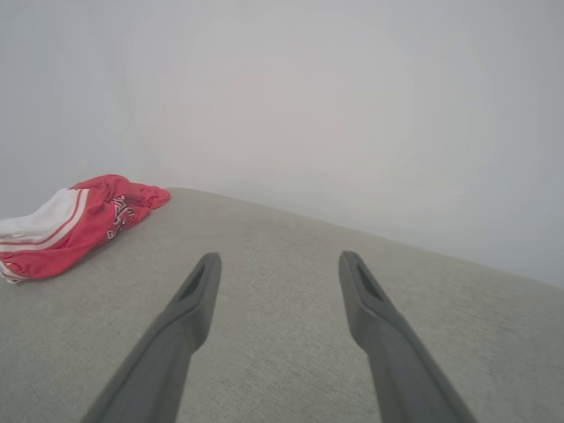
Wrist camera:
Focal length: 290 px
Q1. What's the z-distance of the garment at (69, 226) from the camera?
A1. It's about 406 millimeters away.

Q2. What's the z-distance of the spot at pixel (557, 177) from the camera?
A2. It's about 420 millimeters away.

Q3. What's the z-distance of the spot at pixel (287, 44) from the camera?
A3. It's about 526 millimeters away.

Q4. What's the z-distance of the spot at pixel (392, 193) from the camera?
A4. It's about 551 millimeters away.

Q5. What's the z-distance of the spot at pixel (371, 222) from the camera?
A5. It's about 598 millimeters away.

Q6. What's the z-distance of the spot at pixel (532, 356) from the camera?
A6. It's about 257 millimeters away.

